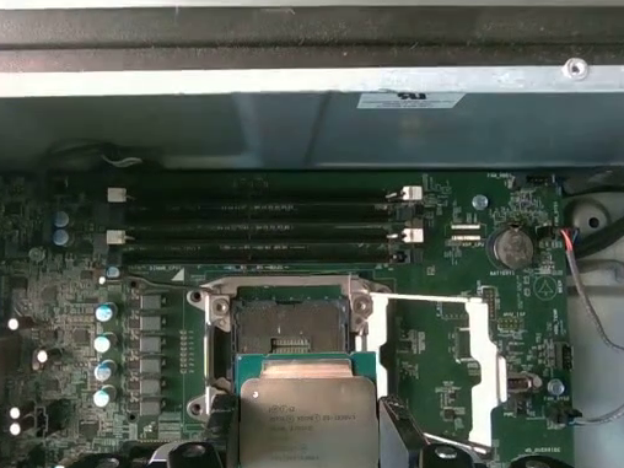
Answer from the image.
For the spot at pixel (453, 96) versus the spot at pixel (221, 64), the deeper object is the spot at pixel (453, 96).
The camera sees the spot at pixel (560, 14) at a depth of 4 in.
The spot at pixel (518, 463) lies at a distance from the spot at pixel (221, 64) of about 4 in.
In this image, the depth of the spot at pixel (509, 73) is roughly 4 in.
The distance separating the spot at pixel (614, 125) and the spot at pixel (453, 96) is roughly 3 in.
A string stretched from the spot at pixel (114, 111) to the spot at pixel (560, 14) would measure 5 in.
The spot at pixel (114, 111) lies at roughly 6 in from the camera.
